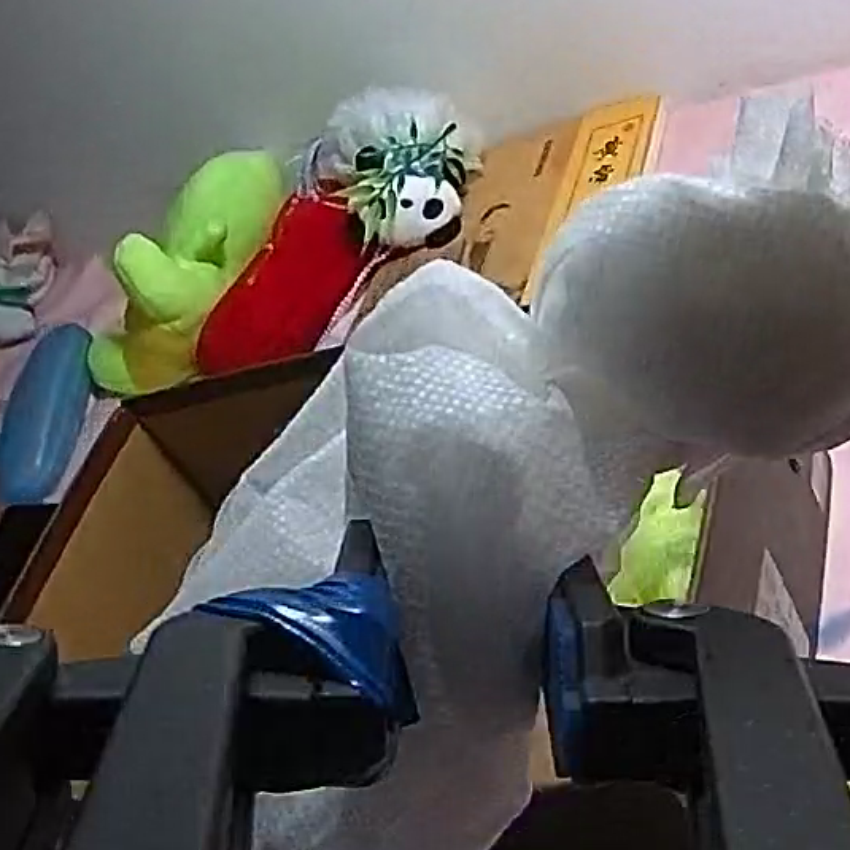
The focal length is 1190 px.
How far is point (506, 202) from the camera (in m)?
0.734
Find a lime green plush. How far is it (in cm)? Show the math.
Position in the image: (218, 216)
Edge pixels: (106, 392), (242, 151)
Apparent size = sqrt((242 - 106)^2 + (392 - 151)^2) = 277 px
Actual size ≈ 19.6 cm
Distance = focal length * actual size / apparent size = 1190 * 19.6 / 277 = 84.2 cm
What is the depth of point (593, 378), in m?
0.128
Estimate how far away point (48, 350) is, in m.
0.826
